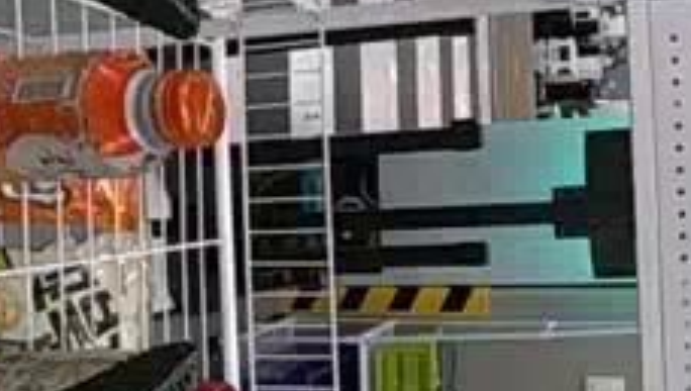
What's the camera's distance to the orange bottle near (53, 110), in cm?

34.2

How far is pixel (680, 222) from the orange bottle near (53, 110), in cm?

40.5

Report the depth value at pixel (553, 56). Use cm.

668.1

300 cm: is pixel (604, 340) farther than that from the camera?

No.

